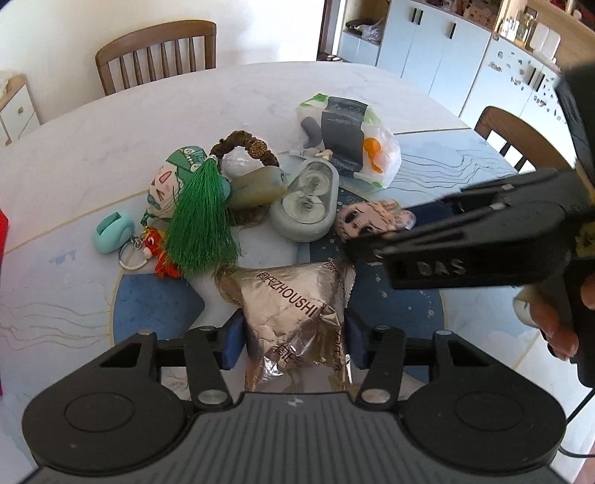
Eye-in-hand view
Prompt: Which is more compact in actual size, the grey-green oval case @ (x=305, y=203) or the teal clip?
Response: The teal clip.

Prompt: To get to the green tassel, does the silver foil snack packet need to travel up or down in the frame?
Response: Up.

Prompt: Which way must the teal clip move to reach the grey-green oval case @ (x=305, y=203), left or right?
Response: Right.

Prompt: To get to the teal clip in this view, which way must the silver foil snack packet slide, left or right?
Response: Left.

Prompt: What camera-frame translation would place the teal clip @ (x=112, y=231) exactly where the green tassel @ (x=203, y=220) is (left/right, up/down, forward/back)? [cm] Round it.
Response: 8 centimetres right, 1 centimetre up and 1 centimetre back.

